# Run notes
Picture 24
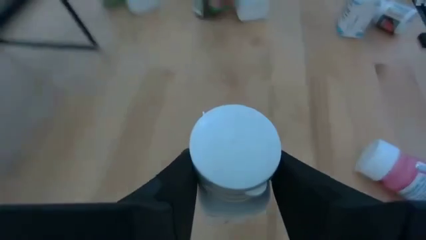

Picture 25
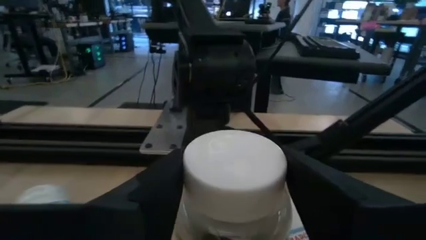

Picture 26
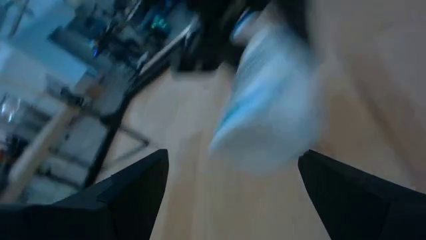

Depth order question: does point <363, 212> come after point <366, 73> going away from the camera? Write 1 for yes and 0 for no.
0

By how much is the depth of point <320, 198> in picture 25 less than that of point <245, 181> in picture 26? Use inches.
5.5

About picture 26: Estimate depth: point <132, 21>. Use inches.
164.4

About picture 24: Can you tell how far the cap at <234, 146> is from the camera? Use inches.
3.5

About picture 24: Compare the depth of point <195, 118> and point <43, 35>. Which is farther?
point <43, 35>

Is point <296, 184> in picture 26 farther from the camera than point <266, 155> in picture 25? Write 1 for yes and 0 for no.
1

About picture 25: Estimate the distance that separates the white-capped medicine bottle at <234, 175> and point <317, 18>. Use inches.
197.7

